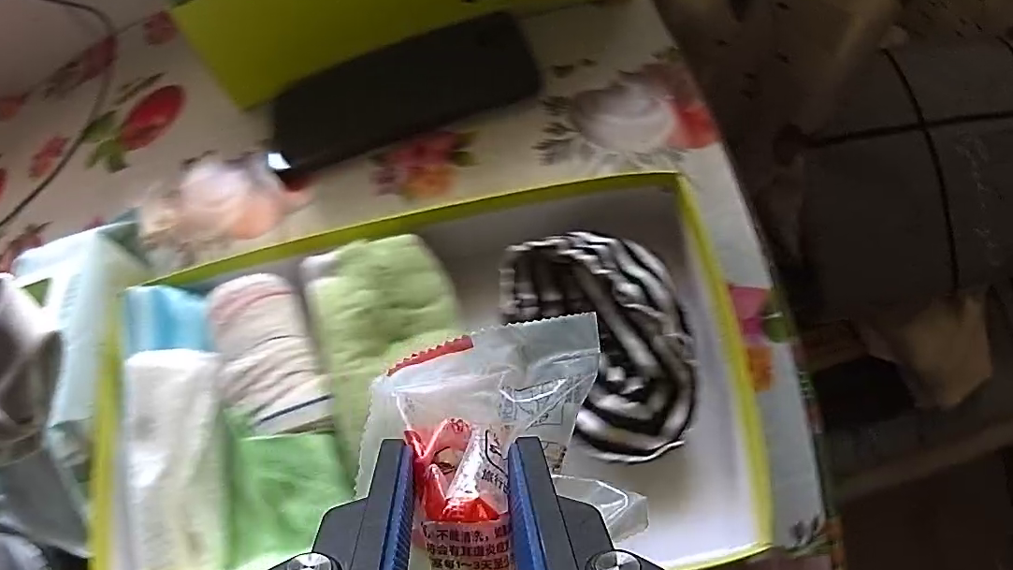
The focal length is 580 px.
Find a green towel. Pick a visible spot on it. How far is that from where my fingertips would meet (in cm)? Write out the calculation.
Where the fingertips would meet: pixel (459, 466), depth ≈ 12.9 cm
Green towel: pixel (385, 302), depth ≈ 22.1 cm
Ahead = object depth - fingertip depth = 22.1 - 12.9 = 9.2 cm
Right of the fingertips ≈ -2.8 cm
Down from the fingertips ≈ -3.8 cm
Total distance = √(ahead² + right² + down²) = √(9.2² + (-2.8)² + (-3.8)²) = 10.3 cm
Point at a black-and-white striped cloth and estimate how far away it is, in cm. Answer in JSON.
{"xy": [640, 408], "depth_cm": 19.8}
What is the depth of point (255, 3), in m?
0.288
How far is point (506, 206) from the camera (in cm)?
23.9
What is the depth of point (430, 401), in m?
0.128
